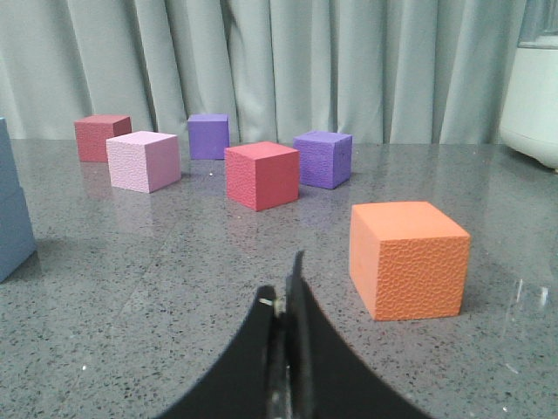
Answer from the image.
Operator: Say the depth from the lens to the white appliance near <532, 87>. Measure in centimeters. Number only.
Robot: 59.3
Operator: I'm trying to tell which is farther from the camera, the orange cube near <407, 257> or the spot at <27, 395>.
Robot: orange cube near <407, 257>
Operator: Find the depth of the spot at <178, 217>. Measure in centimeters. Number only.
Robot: 44.7
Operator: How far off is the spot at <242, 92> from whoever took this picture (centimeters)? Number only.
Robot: 76.0
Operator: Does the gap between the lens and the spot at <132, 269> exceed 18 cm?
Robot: yep
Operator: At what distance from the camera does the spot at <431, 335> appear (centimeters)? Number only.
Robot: 27.1
